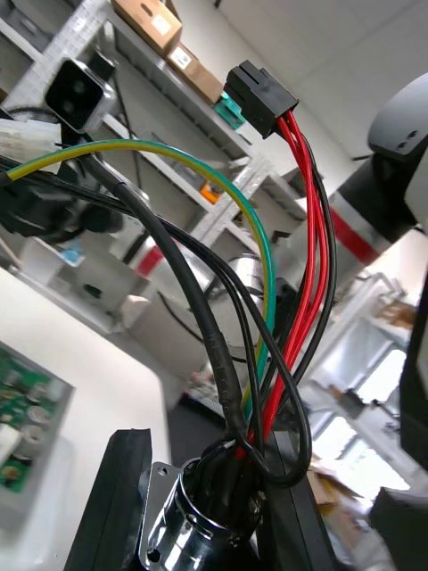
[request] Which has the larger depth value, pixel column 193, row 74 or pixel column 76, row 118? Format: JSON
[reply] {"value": "pixel column 193, row 74"}
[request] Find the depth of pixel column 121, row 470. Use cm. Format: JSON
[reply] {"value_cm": 8.4}
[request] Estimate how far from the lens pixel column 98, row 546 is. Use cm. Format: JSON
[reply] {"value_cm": 6.7}
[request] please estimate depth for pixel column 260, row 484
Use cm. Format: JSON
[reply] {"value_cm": 8.7}
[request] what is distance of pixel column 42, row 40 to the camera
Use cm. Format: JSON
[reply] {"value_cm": 232.9}
